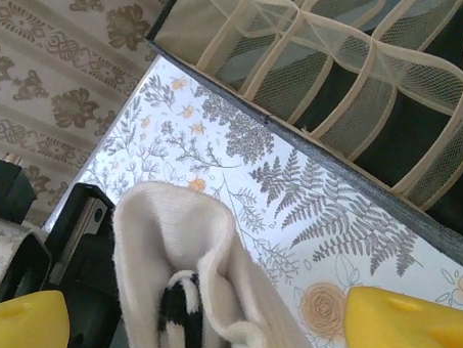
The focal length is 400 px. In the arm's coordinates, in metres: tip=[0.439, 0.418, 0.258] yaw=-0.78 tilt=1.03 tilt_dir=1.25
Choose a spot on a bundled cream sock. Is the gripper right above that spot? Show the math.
Bundled cream sock: pixel (219, 268)
Where the gripper would land: (415, 326)
Error right in the image ≈ 0.002 m
Error up in the image ≈ 0.009 m
Image right, in the arm's axes = (cos(yaw), sin(yaw)) = (cos(-0.78), sin(-0.78)) = (0.711, -0.703)
Image up, in the arm's axes = (-sin(yaw), cos(yaw)) = (0.703, 0.711)
Move = error right × image right + error up × image up = 0.002 × (0.711, -0.703) + 0.009 × (0.703, 0.711) = (0.008, 0.005) m
New position = tip + move = (0.439, 0.418) + (0.008, 0.005) = (0.447, 0.423) m
Distance to move = √(0.008² + 0.005²) = 0.009 m
Lined up (within 0.02 m)? 0.009 < 0.02, so yes
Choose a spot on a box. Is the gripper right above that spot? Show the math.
Box: pixel (321, 130)
Where the gripper would land: (415, 326)
Error right in the image ≈ -0.014 m
Error up in the image ≈ 0.115 m
Image right, in the arm's axes = (cos(yaw), sin(yaw)) = (cos(-0.78), sin(-0.78)) = (0.711, -0.703)
Image up, in the arm's axes = (-sin(yaw), cos(yaw)) = (0.703, 0.711)
Move = error right × image right + error up × image up = -0.014 × (0.711, -0.703) + 0.115 × (0.703, 0.711) = (0.071, 0.092) m
New position = tip + move = (0.439, 0.418) + (0.071, 0.092) = (0.510, 0.510) m
Distance to move = √(0.071² + 0.092²) = 0.116 m
Lined up (within 0.02 m)? 0.116 ≥ 0.02, so no
